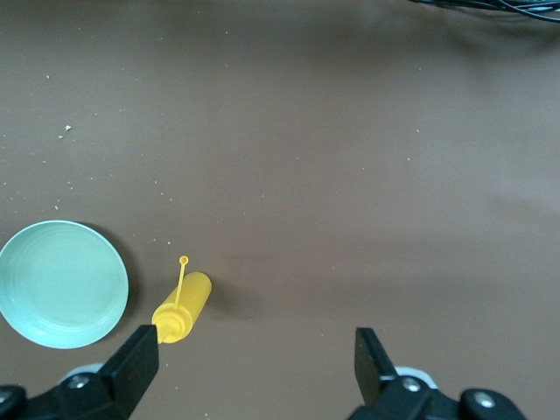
Along the approach direction, how far must the gripper still advance to reach the yellow squeeze bottle (cm)?
22.5cm.
L/R offset to the yellow squeeze bottle from the tips (cm)?
Left 11.5cm.
